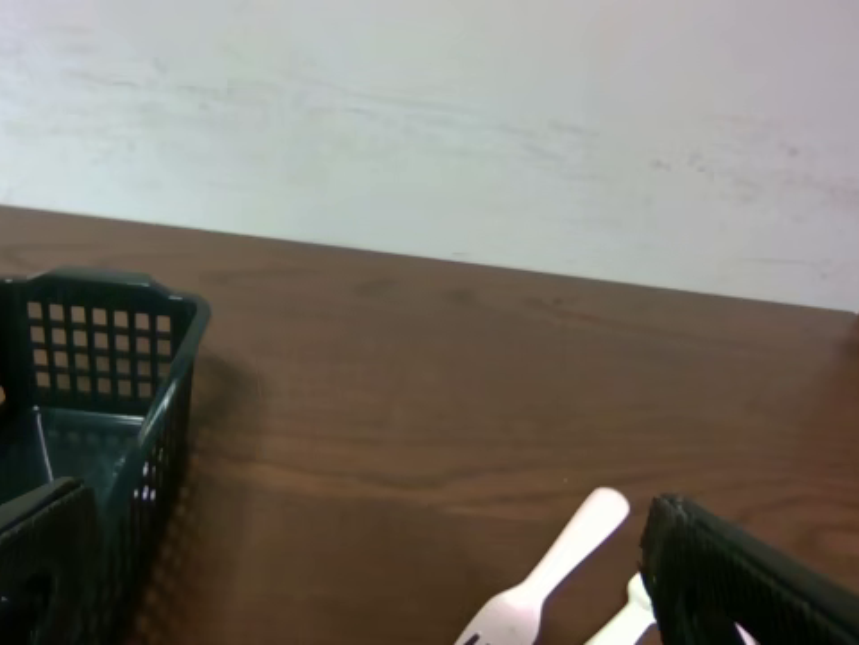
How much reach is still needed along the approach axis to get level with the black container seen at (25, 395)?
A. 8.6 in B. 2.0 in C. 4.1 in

A

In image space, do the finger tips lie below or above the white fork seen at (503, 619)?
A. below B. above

B

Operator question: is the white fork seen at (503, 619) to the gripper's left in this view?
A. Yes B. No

B

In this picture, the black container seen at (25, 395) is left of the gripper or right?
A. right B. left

B

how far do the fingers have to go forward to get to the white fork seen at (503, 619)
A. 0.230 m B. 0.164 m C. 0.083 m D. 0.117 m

D

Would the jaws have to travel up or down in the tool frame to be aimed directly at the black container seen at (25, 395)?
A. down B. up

A

